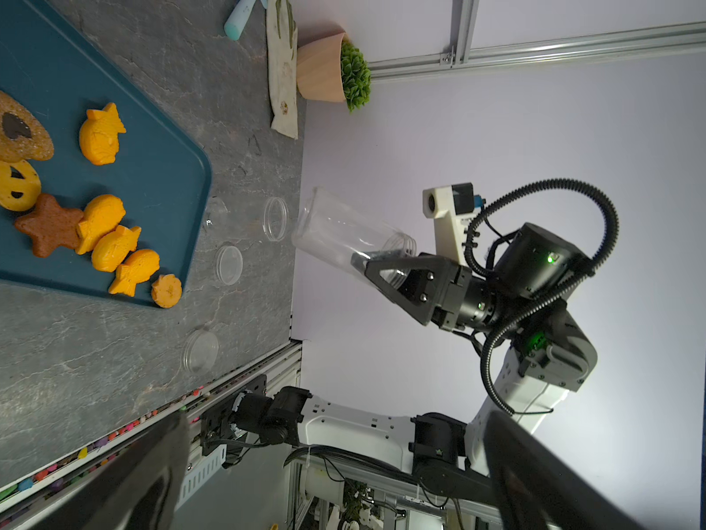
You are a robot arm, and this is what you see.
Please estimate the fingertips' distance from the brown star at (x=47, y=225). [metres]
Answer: 0.297 m.
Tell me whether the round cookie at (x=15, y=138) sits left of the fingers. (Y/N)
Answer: Y.
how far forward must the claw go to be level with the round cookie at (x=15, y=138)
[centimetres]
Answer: 18.3 cm.
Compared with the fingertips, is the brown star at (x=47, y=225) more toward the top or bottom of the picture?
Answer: Top.
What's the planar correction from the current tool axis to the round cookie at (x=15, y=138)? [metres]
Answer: Left 0.244 m, then up 0.063 m.
